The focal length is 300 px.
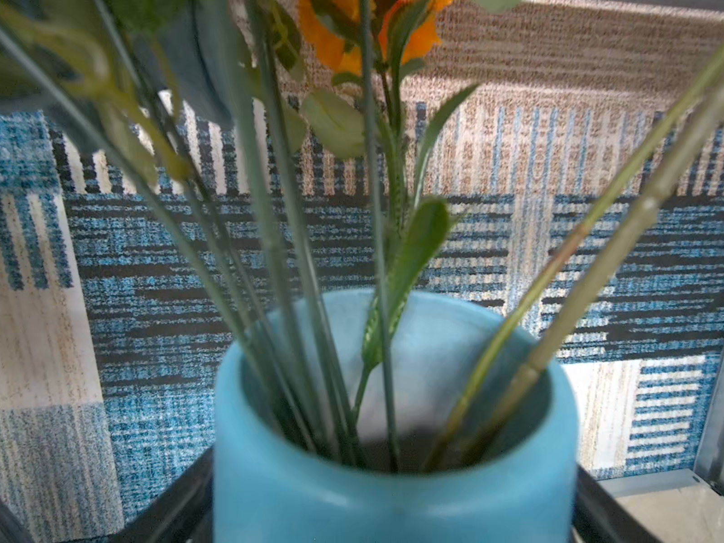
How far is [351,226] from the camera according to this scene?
0.234 m

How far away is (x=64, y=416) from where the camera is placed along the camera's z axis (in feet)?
0.820

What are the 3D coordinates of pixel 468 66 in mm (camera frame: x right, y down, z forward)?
(76, -136, 210)

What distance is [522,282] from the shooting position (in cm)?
25.3

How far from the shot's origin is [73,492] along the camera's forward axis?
261 mm

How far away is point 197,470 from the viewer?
74 mm

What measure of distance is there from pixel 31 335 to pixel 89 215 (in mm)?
94

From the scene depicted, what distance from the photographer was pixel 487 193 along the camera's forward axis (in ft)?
0.767

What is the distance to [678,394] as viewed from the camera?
28.6 cm

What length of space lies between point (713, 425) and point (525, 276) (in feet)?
0.866

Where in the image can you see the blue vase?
[391, 498]

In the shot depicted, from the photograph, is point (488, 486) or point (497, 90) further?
point (497, 90)

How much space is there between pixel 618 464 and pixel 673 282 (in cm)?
18.2

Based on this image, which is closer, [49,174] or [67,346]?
[49,174]

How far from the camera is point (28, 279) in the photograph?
0.228 metres

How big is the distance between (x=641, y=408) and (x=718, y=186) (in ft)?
0.671

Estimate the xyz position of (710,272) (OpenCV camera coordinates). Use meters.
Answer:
(0.325, 0.001, 0.261)

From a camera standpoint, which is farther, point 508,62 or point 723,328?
point 723,328

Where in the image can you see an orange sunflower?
[330,42]
